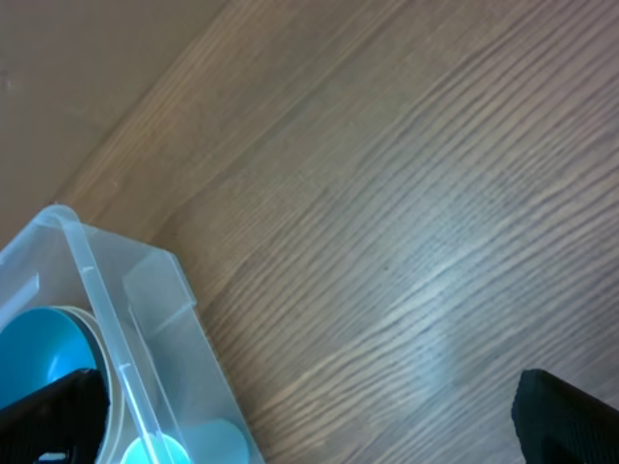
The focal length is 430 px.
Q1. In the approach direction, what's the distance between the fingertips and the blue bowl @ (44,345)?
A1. 27.4 cm more.

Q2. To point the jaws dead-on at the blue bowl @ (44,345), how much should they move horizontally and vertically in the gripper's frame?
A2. It's 26.5 cm to the left and 20.9 cm down in the gripper's frame.

